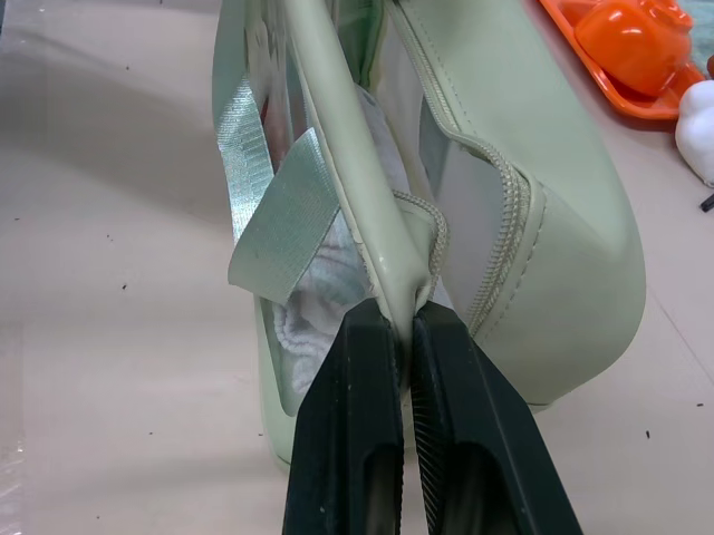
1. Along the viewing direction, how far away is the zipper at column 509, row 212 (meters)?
0.094 m.
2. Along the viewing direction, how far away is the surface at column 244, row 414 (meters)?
0.205 m.
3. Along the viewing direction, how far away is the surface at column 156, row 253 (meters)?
0.239 m.
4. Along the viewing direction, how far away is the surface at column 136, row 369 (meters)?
0.206 m.
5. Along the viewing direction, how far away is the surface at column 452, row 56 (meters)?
0.131 m.
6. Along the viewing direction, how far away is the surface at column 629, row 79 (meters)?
0.402 m.
